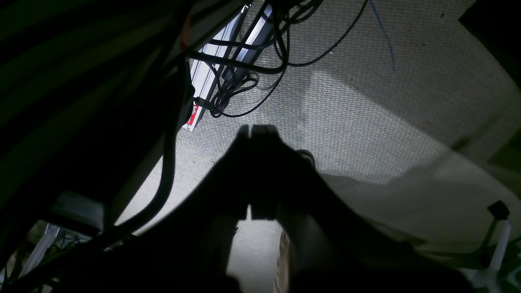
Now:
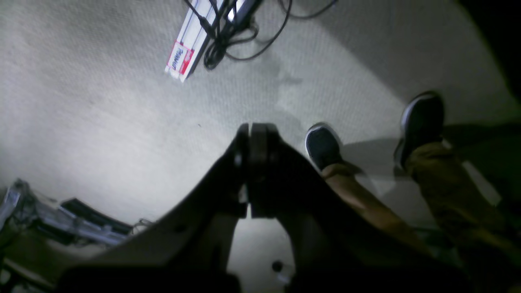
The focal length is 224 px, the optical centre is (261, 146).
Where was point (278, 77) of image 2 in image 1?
[284, 117]
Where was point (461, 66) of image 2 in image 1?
[483, 92]
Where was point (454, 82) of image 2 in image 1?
[477, 108]
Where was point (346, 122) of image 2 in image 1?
[359, 153]
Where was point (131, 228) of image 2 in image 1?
hidden
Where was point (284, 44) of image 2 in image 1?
[286, 89]
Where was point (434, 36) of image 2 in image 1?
[449, 66]
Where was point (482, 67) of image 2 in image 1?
[510, 91]
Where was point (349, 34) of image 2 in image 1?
[352, 73]
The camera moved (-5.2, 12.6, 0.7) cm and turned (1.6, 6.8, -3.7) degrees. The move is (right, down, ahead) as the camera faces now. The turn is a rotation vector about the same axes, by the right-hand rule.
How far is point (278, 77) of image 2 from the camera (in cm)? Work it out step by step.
Match in image 1: (284, 117)
Lens distortion: small
Corrected for the turn = (284, 117) rotated by (-1.6, -6.8, 3.7) degrees = (259, 124)
Parallax in y = 124 − 77 = 47 px
Pixels from centre = 124 − 146 = -22 px
Depth = (focal length × move down − pixels from centre × move ahead) / parallax = (224 × 12.6 − (-22) × 0.7) / 47 = (2822.4 − (-15.4)) / 47 = 2837.8 / 47 = 60.4 cm
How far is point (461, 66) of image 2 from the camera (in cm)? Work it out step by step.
Match in image 1: (483, 92)
Lens distortion: small
Corrected for the turn = (483, 92) rotated by (-1.6, -6.8, 3.7) degrees = (437, 116)
Parallax in y = 116 − 66 = 50 px
Pixels from centre = 116 − 146 = -30 px
Depth = (focal length × move down − pixels from centre × move ahead) / parallax = (224 × 12.6 − (-30) × 0.7) / 50 = (2822.4 − (-21)) / 50 = 2843.4 / 50 = 56.9 cm
